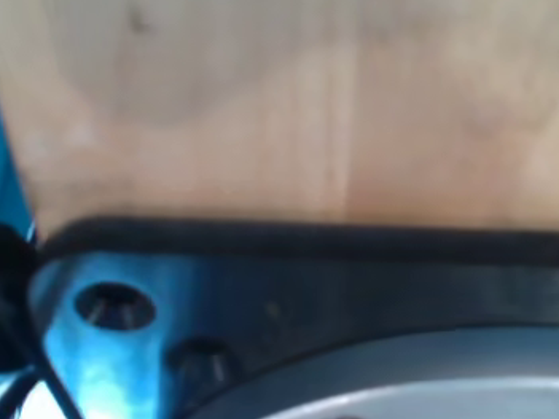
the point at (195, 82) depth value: 4.5 inches
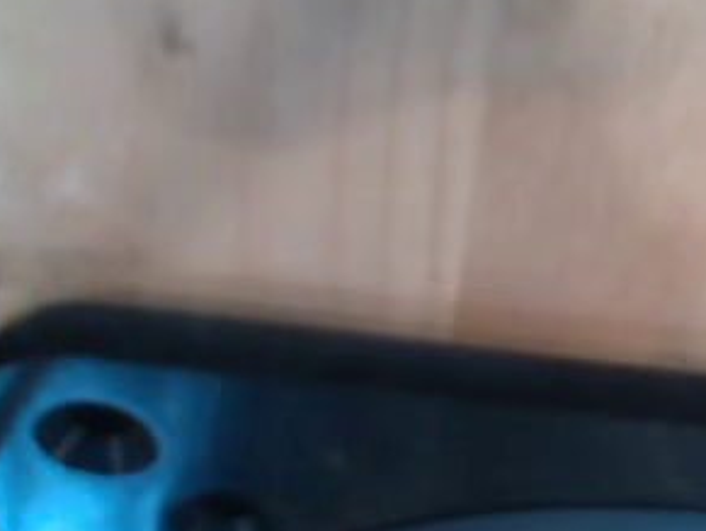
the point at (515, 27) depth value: 4.3 inches
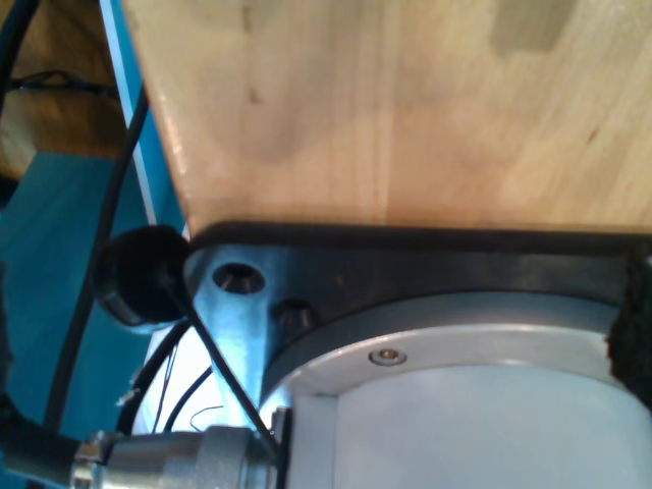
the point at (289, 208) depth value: 5.1 inches
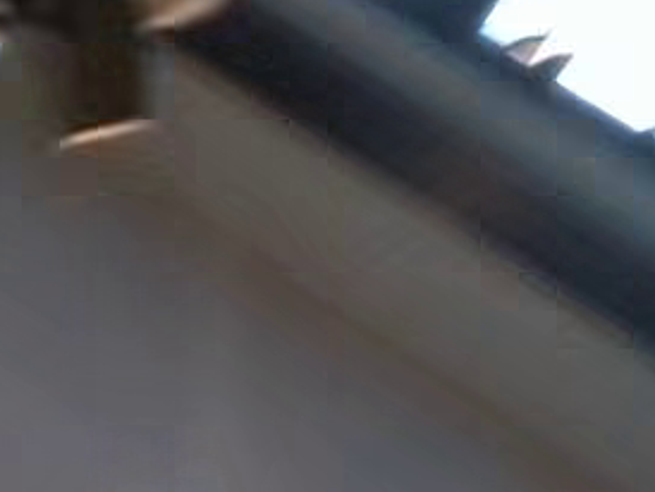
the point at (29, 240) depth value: 63.4 inches
